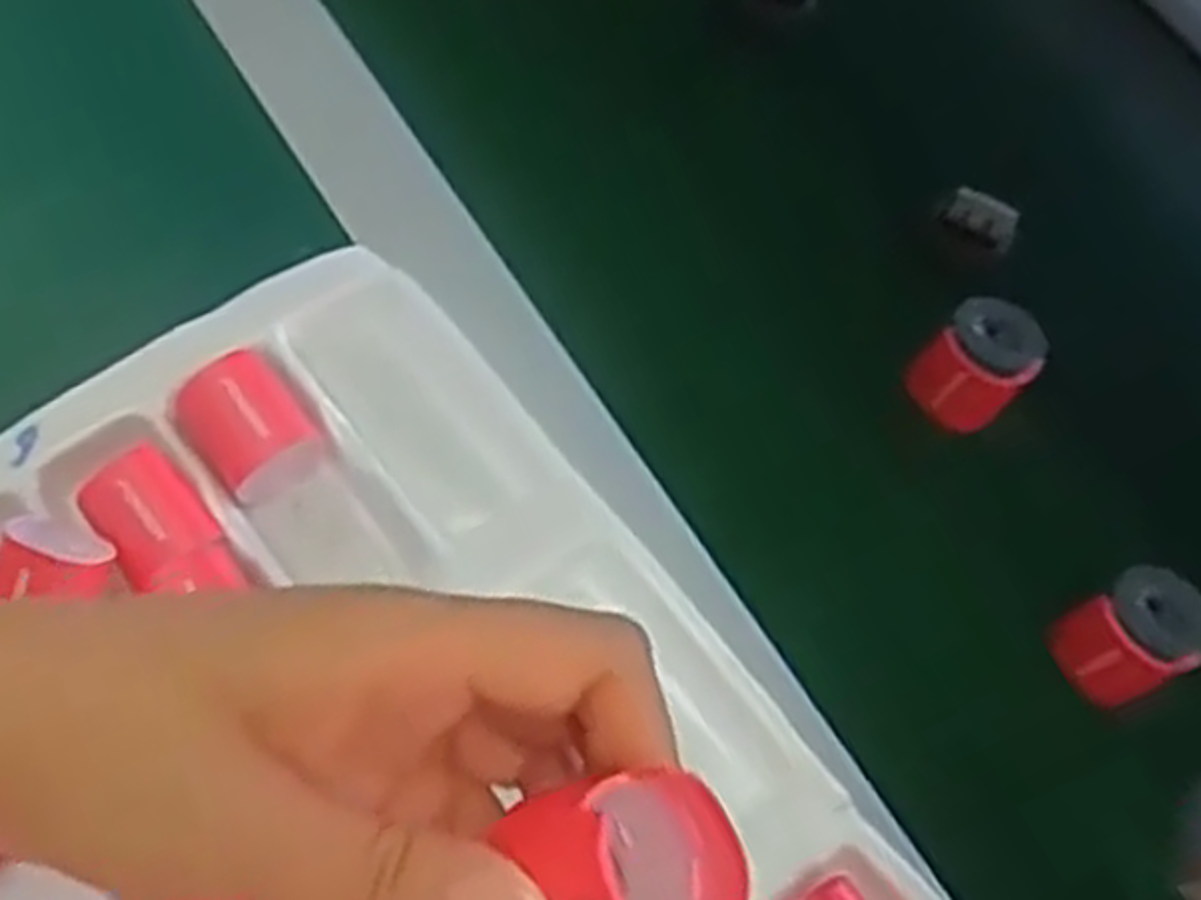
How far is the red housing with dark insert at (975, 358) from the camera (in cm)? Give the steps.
Endpoints: (1026, 310), (928, 417)
Real size ≈ 4.8 cm
Size in pixels = √((1026 - 928)² + (417 - 310)²) = 145 px
Focal length ≈ 1460 px
Distance from the camera = focal length · real size / size in pixels = 1460 · 4.8 / 145 = 48.3 cm
